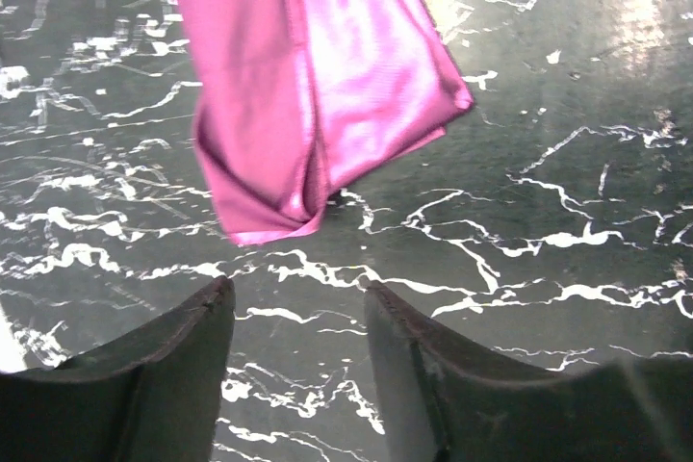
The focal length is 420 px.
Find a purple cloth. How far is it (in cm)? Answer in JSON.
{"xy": [336, 90], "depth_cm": 24.6}
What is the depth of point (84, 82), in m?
0.338
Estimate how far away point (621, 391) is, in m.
0.035
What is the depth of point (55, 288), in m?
0.460
